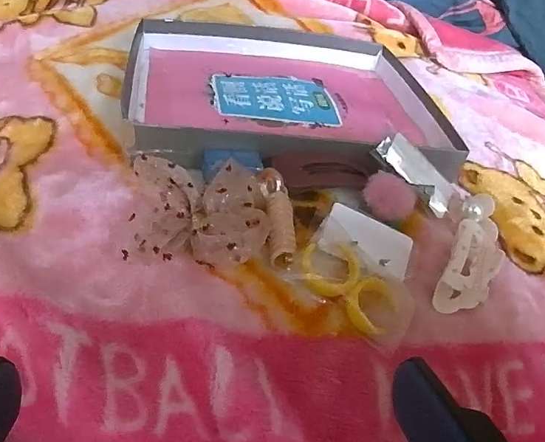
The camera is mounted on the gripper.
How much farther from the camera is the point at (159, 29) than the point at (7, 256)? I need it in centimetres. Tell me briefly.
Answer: 24.0 centimeters more distance.
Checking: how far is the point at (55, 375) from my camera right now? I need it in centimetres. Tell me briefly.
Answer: The depth is 19.7 centimeters.
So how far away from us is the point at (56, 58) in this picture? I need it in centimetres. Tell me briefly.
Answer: Maybe 44.2 centimeters.
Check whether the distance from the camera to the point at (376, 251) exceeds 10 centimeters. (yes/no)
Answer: yes
